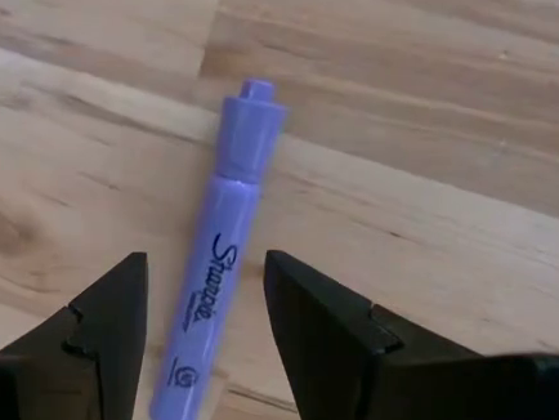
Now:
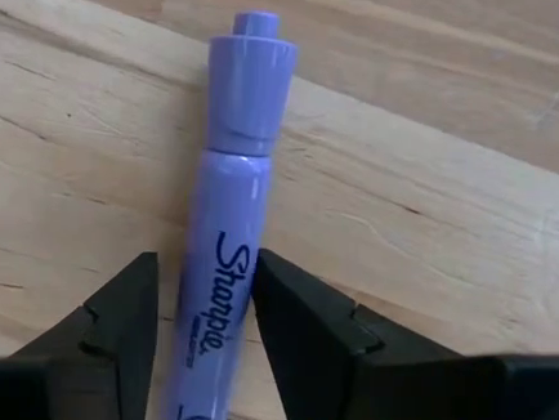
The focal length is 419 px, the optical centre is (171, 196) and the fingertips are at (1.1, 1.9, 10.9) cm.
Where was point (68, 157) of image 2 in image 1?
[128, 200]
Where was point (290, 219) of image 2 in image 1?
[300, 239]
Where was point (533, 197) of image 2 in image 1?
[492, 222]
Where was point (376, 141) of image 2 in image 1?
[361, 182]
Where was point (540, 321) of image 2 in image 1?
[510, 320]
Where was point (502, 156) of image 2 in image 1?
[462, 191]
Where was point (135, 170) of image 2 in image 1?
[175, 207]
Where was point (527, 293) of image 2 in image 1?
[497, 298]
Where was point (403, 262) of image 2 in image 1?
[392, 272]
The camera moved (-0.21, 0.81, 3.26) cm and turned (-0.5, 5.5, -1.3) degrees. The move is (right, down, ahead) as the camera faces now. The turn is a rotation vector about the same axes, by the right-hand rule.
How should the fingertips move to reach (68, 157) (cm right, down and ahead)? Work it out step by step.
In image 1: (128, 200)
Lens distortion: small
Corrected for the turn = (128, 200) rotated by (0.5, -5.5, 1.3) degrees = (87, 195)
Parallax in y = 195 - 157 = 38 px
Pixels from centre = 195 - 196 = -1 px
Depth = (focal length * move down - pixels from centre * move ahead) / parallax = (419 * 0.81 - (-1) * 3.26) / 38 = (339.39 - (-3.26)) / 38 = 342.65 / 38 = 9.0 cm
Right of the camera = (x - centre x) * depth / focal length = (68 - 171) * 9.0 / 419 = -2.2 cm
Down from the camera = (y - centre y) * depth / focal length = (157 - 196) * 9.0 / 419 = -0.8 cm
Offset = (right, down, depth) - fingertips = (-2.2, -0.8, 9.0) - (1.1, 1.9, 10.9) = (-3.3, -2.7, -1.9) cm
Between the fingers? no
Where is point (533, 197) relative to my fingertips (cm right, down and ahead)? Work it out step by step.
In image 1: (492, 222)
Lens distortion: small
Corrected for the turn = (492, 222) rotated by (0.5, -5.5, 1.3) degrees = (432, 223)
Parallax in x = 432 - 533 = -101 px
Pixels from centre = 432 - 171 = 261 px
Depth = (focal length * move right - pixels from centre * move ahead) / parallax = (419 * (-0.21) - 261 * 3.26) / (-101) = (-87.99 - 850.86) / (-101) = -938.85 / (-101) = 9.3 cm
Right of the camera ≈ 8.2 cm
Down from the camera ≈ 0.0 cm
Offset = (right, down, depth) - fingertips = (8.2, 0.0, 9.3) - (1.1, 1.9, 10.9) = (7.1, -1.9, -1.6) cm
Between the fingers? no
